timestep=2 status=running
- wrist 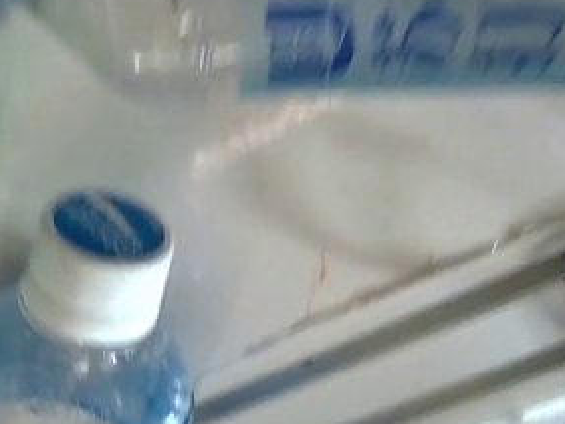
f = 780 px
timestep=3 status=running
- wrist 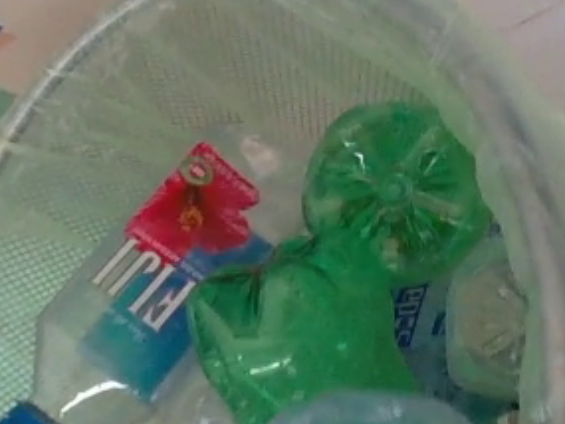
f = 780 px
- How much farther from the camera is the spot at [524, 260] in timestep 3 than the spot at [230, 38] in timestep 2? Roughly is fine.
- 0.03m
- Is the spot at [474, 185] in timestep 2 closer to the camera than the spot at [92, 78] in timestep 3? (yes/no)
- Yes
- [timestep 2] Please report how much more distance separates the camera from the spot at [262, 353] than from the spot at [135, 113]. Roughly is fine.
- ~0.04m
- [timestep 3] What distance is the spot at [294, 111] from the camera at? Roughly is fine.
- ~0.29m
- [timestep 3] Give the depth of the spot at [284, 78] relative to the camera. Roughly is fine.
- ~0.26m
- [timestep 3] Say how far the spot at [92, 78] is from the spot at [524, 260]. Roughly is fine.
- ~0.18m
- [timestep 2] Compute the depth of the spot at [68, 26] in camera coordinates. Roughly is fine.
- ~0.12m
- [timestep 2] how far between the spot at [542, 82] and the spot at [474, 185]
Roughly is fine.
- ~0.07m
